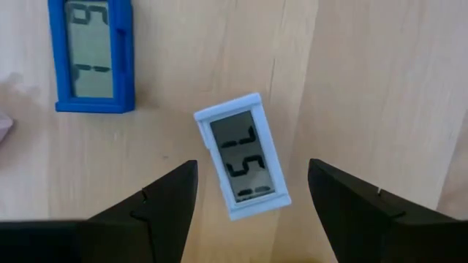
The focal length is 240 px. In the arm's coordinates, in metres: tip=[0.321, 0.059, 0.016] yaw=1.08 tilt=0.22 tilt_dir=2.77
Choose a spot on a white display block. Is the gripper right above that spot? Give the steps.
White display block: at (245, 158)
Spot straight below the gripper: (253, 160)
Error right in the picture ≈ -0.004 m
Error up in the picture ≈ 0.001 m
Picture right, in the arm's axes = (cos(yaw), sin(yaw)) = (cos(1.08), sin(1.08)) = (0.471, 0.882)
Picture up, in the arm's axes = (-sin(yaw), cos(yaw)) = (-0.882, 0.471)
Move = error right × picture right + error up × picture up = -0.004 × (0.471, 0.882) + 0.001 × (-0.882, 0.471) = (-0.003, -0.003) m
Goal = tip + move = (0.321, 0.059) + (-0.003, -0.003) = (0.318, 0.056) m
Distance to move = √((-0.003)² + (-0.003)²) = 0.004 m
Lined up (within 0.02 m)? 0.004 < 0.02, so yes
